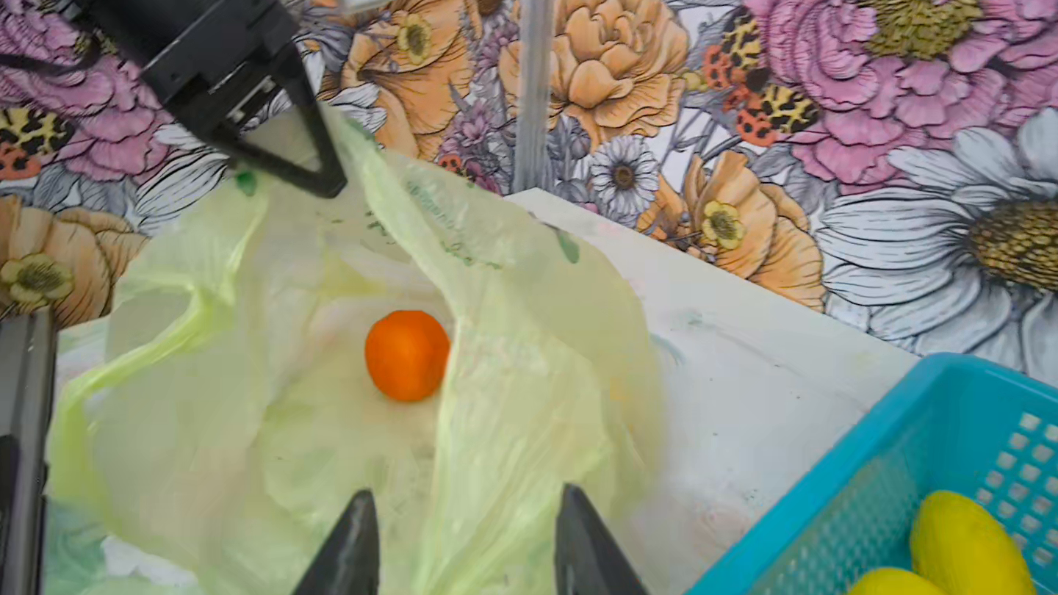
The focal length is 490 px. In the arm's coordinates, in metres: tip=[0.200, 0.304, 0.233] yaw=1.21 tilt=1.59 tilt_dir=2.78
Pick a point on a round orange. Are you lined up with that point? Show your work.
Round orange: at (406, 354)
Going straight down, the gripper lands: below the picture
Gap right in the picture ≈ -0.048 m
Gap up in the picture ≈ 0.266 m
Picture right, in the arm's axes = (cos(yaw), sin(yaw)) = (cos(1.21), sin(1.21)) = (0.353, 0.936)
Picture up, in the arm's axes = (-sin(yaw), cos(yaw)) = (-0.936, 0.353)
Move = gap right × picture right + gap up × picture up = -0.048 × (0.353, 0.936) + 0.266 × (-0.936, 0.353) = (-0.266, 0.049) m
Goal = tip + move = (0.200, 0.304) + (-0.266, 0.049) = (-0.066, 0.353) m
Length of the move = √((-0.266)² + 0.049²) = 0.270 m
Lined up (within 0.02 m)? 0.270 ≥ 0.02, so no
